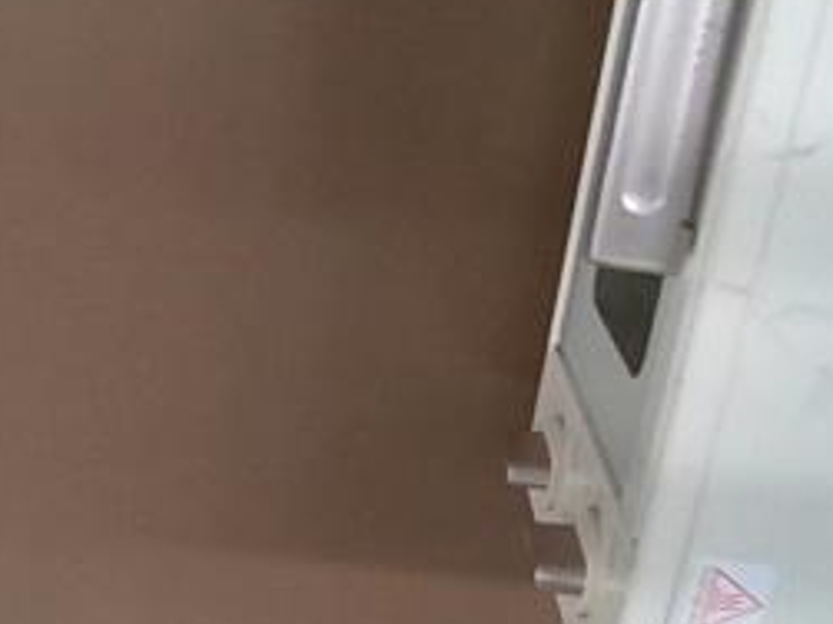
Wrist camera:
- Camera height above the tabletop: 526 mm
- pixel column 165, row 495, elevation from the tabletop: 0 mm
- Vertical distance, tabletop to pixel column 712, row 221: 201 mm
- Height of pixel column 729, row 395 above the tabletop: 206 mm
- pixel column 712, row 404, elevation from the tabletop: 206 mm
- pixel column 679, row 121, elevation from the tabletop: 189 mm
